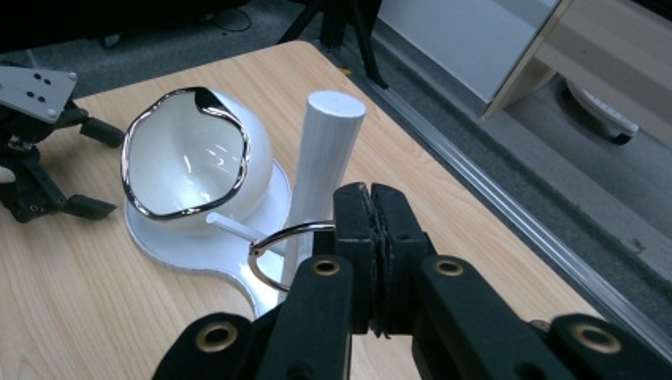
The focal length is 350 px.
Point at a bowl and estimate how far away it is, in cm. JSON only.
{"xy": [197, 151], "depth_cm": 35.7}
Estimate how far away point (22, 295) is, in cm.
29.7
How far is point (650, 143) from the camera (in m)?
1.65
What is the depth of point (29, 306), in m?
0.29
